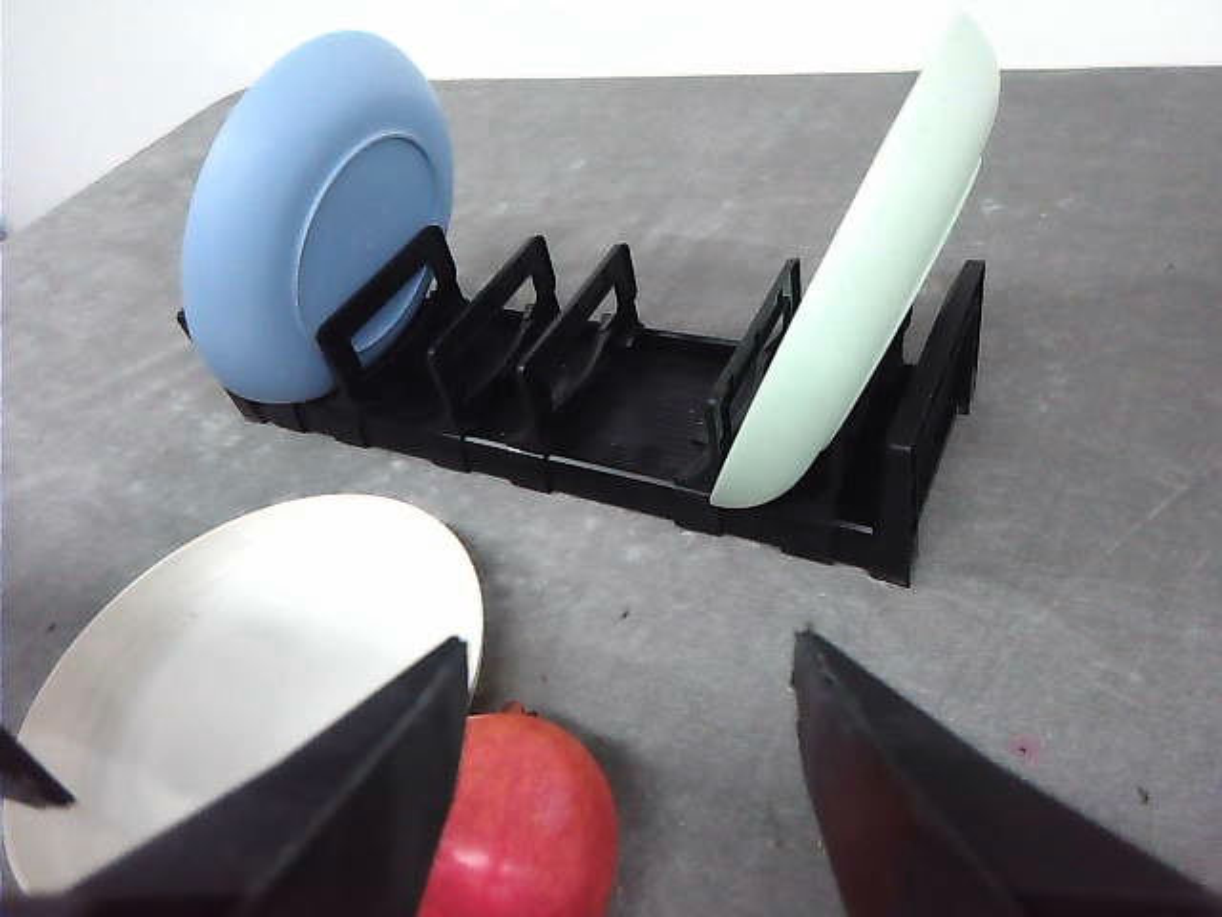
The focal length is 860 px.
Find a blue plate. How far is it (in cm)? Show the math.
Pixel: (316, 201)
Opposite edges: (205, 358), (413, 65)
Size in pixels = √((413 - 205)² + (358 - 65)²) = 359 px
Actual size ≈ 17.5 cm
Depth = focal length · actual size / size in pixels = 860 · 17.5 / 359 = 41.9 cm
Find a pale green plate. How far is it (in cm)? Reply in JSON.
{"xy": [869, 258], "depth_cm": 24.4}
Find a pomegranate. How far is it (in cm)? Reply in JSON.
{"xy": [520, 820], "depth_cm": 24.5}
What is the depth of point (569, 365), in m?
0.46
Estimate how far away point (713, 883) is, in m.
0.29
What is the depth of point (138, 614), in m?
0.41
